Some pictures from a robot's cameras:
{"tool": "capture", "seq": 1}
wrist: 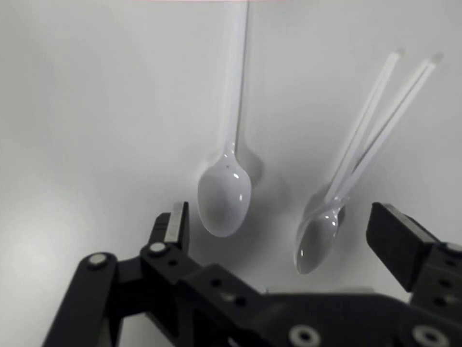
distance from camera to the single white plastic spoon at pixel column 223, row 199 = 24cm.
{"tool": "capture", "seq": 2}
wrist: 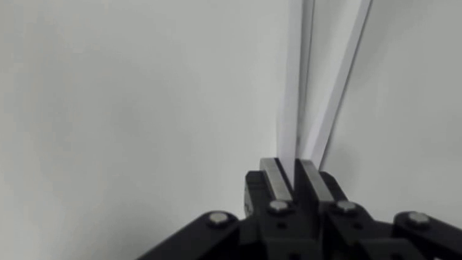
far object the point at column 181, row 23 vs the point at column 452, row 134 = The point at column 452, row 134.
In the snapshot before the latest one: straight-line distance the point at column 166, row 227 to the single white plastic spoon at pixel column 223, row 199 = 11cm.
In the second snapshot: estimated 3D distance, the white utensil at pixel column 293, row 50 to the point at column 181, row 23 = 5cm.
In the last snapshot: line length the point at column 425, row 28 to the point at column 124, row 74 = 13cm.
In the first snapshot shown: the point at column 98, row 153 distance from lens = 21cm.
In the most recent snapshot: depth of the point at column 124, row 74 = 18cm.
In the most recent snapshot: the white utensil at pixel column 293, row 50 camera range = 18cm.
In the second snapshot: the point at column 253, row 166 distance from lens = 19cm.
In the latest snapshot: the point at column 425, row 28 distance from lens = 18cm.
